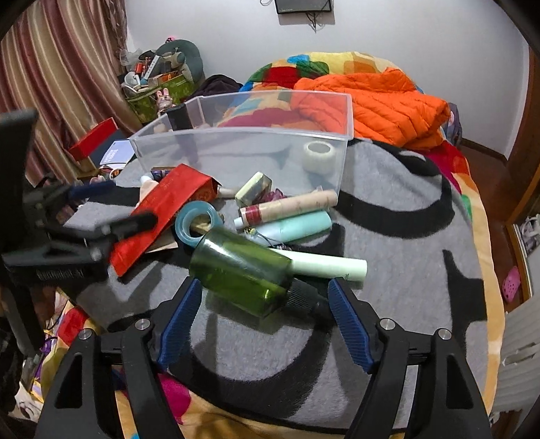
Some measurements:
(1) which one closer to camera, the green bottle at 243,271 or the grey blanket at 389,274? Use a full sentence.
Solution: Of the grey blanket at 389,274 and the green bottle at 243,271, the one nearer the lens is the green bottle.
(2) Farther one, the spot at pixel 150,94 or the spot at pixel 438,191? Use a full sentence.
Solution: As for the spot at pixel 150,94 and the spot at pixel 438,191, the farther away is the spot at pixel 150,94.
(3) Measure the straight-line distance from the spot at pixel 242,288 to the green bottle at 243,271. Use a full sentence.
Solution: Taking depth into account, the spot at pixel 242,288 and the green bottle at 243,271 are 0.4 inches apart.
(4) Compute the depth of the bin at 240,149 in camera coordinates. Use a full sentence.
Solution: Looking through the camera, the bin at 240,149 is about 7.6 inches away.
